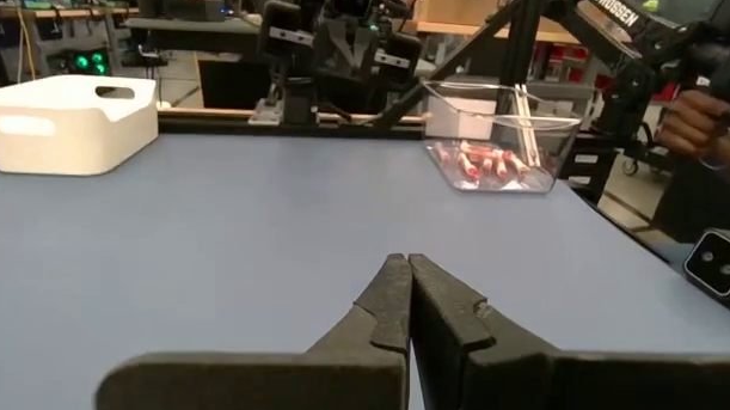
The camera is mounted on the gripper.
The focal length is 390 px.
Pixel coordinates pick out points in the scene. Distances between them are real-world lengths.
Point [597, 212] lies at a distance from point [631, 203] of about 256.5 cm.
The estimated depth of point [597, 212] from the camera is 46.4 cm.
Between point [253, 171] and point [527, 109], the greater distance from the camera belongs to point [527, 109].
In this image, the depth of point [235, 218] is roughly 39.1 cm.
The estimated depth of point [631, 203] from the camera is 254.4 cm.
